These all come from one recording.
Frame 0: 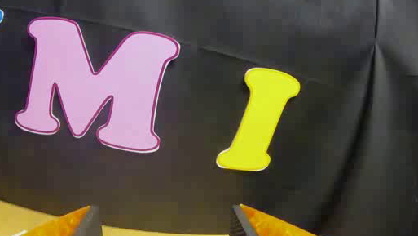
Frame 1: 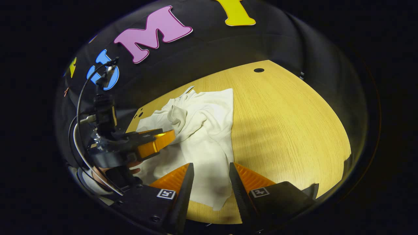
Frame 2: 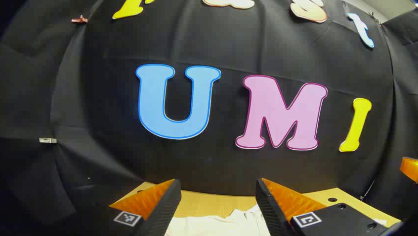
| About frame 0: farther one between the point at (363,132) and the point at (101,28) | The point at (363,132) |
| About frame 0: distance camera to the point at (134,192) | 0.662m |
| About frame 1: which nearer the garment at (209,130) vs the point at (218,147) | The point at (218,147) |
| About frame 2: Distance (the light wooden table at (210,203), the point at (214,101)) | 0.519m |
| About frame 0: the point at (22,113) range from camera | 0.512m |
